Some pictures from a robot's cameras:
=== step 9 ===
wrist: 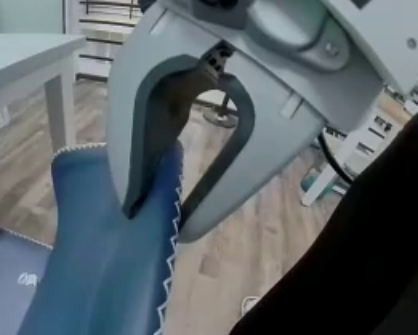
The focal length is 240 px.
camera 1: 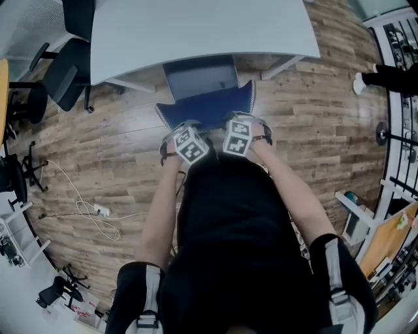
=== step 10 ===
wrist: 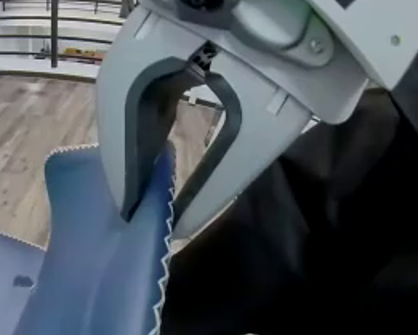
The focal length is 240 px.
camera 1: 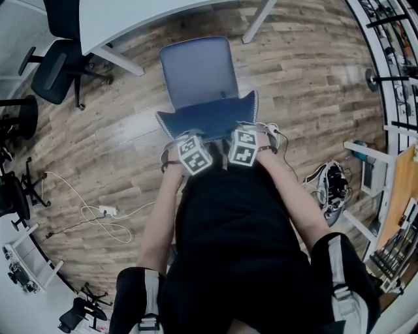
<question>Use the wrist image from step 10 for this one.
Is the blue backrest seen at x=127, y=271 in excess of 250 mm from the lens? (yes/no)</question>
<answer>No</answer>
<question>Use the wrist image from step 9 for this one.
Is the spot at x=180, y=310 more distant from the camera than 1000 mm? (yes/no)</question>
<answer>No</answer>
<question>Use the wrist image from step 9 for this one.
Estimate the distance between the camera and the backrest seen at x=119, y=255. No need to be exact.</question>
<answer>The z-distance from the camera to the backrest seen at x=119, y=255 is 114 mm.</answer>
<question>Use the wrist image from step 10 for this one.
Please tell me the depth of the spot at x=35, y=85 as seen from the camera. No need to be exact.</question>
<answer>Relative to the camera, the spot at x=35, y=85 sits at a depth of 1829 mm.</answer>
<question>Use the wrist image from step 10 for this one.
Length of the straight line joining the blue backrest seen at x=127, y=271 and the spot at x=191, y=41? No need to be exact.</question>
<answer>A straight line from the blue backrest seen at x=127, y=271 to the spot at x=191, y=41 would be 113 mm long.</answer>
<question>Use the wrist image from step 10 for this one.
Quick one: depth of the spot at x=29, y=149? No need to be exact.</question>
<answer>The spot at x=29, y=149 lies at roughly 1171 mm from the camera.</answer>
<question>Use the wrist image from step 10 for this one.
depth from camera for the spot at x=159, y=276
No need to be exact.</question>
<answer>The distance between the lens and the spot at x=159, y=276 is 104 mm.</answer>
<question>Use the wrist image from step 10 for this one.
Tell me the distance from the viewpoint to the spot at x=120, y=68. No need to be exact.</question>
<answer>The range from the camera to the spot at x=120, y=68 is 111 mm.</answer>
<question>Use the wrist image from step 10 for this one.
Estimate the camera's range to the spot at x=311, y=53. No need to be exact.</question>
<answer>From where the picture was taken, the spot at x=311, y=53 is about 99 mm away.</answer>
